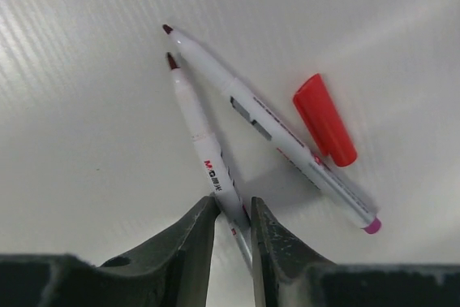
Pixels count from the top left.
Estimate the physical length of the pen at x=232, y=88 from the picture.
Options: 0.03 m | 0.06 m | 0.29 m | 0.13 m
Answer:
0.13 m
